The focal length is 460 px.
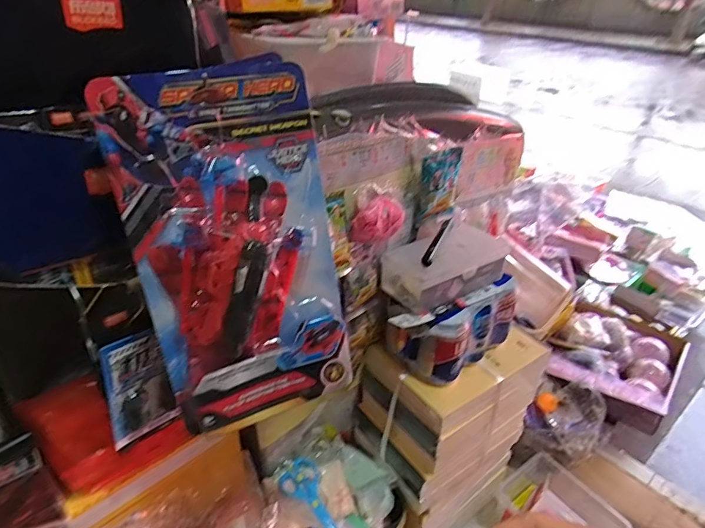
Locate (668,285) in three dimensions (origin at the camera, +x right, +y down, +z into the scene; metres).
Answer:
(1.161, 0.079, 1.702)

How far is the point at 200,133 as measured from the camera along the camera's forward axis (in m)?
0.37

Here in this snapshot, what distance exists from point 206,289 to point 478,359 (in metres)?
0.46

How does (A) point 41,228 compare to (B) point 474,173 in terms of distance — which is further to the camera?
(B) point 474,173

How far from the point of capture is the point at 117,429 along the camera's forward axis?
1.462 ft

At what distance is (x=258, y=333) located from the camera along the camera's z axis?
425 mm

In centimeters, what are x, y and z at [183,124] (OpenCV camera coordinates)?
(-13.3, -11.0, 36.4)

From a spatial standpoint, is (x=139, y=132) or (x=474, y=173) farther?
(x=474, y=173)

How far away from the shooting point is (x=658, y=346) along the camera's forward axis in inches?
47.83

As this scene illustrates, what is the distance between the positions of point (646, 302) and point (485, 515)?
103.0cm

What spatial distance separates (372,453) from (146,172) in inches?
24.03

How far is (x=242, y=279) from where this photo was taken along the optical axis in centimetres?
36.9

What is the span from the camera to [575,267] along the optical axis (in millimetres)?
1683

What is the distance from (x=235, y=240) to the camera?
1.246 ft

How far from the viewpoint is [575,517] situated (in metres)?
0.78

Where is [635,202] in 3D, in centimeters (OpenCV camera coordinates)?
(129.6, -28.3, 212.2)

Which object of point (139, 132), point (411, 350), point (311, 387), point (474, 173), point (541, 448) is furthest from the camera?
point (541, 448)

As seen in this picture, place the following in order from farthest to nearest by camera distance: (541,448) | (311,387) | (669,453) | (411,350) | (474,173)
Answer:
1. (669,453)
2. (541,448)
3. (474,173)
4. (411,350)
5. (311,387)

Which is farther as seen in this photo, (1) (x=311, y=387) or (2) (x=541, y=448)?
(2) (x=541, y=448)

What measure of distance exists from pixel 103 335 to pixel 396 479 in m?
0.51

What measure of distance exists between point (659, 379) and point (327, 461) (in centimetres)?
89.3

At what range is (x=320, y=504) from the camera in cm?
66.3

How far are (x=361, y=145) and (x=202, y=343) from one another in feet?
0.98
